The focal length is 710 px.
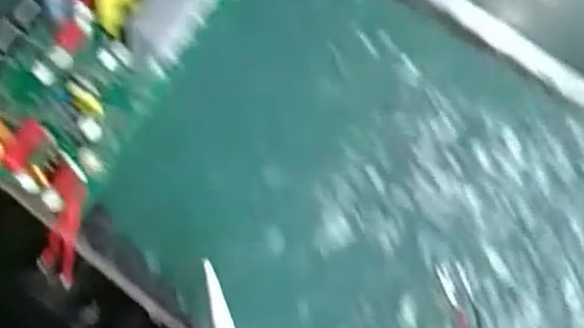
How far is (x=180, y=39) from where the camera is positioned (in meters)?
0.428

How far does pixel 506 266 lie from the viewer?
44.4 cm

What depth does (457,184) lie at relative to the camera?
0.456m

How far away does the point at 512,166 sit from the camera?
46.3cm

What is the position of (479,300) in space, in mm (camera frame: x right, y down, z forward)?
(106, 80, 432)

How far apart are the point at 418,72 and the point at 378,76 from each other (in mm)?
26

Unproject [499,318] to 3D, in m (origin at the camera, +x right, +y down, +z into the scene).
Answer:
(0.117, 0.090, 0.431)

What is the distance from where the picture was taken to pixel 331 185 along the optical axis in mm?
439

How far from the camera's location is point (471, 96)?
47.0 cm

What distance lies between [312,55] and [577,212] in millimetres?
185

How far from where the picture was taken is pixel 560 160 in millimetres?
468

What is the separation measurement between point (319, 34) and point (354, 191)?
10.2 cm

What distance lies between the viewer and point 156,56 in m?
0.415

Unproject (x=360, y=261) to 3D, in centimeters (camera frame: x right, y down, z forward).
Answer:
(3.9, 5.8, 42.9)

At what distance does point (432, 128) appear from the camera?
1.515 feet

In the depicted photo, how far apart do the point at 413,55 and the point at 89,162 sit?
0.216 metres

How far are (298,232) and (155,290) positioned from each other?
9.1 centimetres

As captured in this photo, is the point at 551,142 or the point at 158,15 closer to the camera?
the point at 158,15

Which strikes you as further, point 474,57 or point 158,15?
point 474,57

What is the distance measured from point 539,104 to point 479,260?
0.110 metres

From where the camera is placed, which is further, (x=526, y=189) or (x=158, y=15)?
(x=526, y=189)
